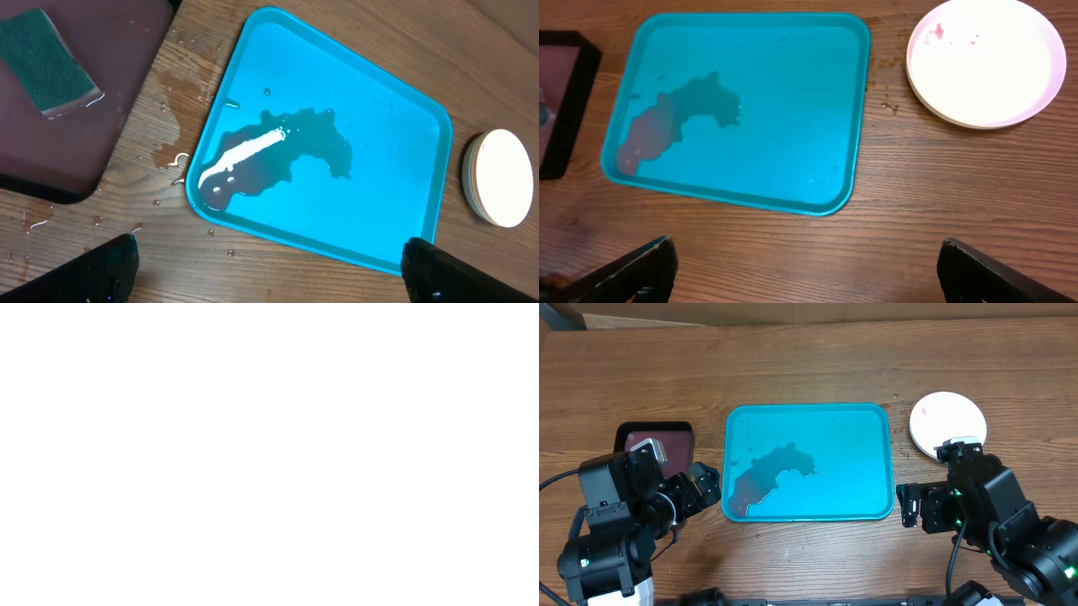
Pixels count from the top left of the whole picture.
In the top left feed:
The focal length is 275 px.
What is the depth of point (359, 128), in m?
0.432
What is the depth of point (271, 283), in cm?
36.2
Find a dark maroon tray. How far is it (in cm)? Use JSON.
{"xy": [51, 143], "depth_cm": 28.1}
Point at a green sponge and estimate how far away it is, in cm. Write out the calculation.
Position in the image: (52, 71)
Edge pixels: (18, 77), (64, 46)
Size in the image = sqrt((64 - 18)^2 + (77 - 46)^2) = 55 px
Real size ≈ 5.0 cm
Distance from the camera = focal length * real size / size in the image = 275 * 5.0 / 55 = 25.0 cm
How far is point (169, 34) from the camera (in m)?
0.337
